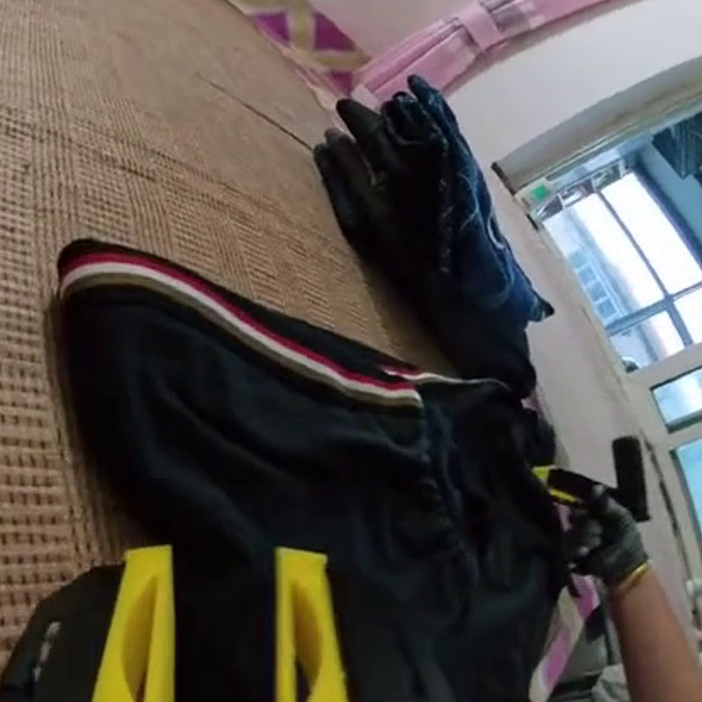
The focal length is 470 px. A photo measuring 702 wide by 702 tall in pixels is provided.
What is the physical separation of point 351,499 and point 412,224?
1.335ft

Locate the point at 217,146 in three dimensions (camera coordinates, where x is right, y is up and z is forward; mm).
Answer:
(-126, 225, 499)

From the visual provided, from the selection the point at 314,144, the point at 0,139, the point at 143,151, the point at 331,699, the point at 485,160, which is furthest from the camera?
the point at 485,160

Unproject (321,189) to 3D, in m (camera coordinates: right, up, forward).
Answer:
(-0.033, 0.232, 0.694)

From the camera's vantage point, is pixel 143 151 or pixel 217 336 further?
pixel 143 151

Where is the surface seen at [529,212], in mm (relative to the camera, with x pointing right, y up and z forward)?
(661, 542, 1791)

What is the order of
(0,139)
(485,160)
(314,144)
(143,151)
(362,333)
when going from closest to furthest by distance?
(0,139) < (143,151) < (362,333) < (314,144) < (485,160)

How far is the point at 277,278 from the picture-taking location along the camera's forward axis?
1.359ft

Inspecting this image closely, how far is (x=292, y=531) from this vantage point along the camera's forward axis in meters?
0.234

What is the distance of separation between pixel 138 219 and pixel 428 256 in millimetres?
376

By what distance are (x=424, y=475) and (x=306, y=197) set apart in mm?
395

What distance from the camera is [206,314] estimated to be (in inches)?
9.74

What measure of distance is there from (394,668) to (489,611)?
0.354 m

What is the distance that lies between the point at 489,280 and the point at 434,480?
326 millimetres

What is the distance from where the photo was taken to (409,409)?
1.278ft

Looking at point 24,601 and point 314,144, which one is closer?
point 24,601

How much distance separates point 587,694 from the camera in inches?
42.57

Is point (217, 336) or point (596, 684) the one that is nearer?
point (217, 336)

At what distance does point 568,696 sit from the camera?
1101mm

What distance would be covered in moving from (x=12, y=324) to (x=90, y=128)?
224 mm

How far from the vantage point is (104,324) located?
19.4cm

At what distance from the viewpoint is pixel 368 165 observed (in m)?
0.655

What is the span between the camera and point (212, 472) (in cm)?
21.0
